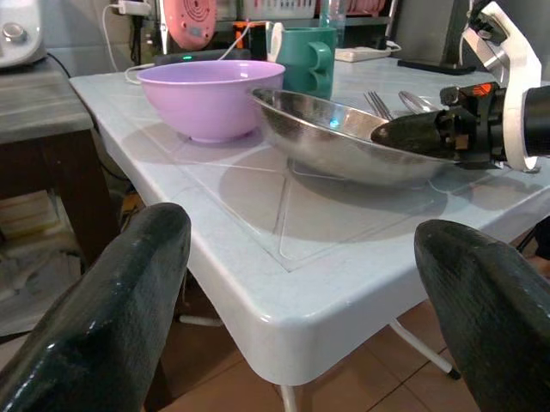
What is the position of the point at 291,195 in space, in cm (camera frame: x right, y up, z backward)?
(0.9, 0.5, -25.5)

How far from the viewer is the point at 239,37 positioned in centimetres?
76.5

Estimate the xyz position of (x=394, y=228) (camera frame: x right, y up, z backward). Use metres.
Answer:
(0.072, -0.016, -0.218)

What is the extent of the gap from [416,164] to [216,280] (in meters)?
0.138

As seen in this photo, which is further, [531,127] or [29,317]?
[29,317]

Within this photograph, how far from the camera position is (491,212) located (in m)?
0.237

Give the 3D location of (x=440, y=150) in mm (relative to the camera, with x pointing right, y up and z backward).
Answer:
(122, 39, -265)

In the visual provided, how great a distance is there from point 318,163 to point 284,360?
0.395 ft

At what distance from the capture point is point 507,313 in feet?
0.206

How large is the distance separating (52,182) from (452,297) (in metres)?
0.528

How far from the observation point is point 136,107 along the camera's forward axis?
48.2 cm

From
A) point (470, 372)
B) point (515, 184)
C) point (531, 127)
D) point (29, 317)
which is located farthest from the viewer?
point (29, 317)

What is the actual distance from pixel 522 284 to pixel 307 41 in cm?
35.9

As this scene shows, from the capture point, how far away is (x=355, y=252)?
0.641 ft

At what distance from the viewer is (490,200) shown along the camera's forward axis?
0.827 ft

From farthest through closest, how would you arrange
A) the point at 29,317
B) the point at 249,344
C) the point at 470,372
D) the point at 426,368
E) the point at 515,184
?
1. the point at 426,368
2. the point at 29,317
3. the point at 515,184
4. the point at 249,344
5. the point at 470,372

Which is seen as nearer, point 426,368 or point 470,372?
point 470,372

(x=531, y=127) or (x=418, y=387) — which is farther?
(x=418, y=387)

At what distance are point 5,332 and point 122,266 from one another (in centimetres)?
91.4

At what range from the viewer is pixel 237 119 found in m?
0.321

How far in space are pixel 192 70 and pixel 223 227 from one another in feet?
0.836

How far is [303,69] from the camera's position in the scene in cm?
38.3

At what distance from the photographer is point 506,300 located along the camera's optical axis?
0.208ft
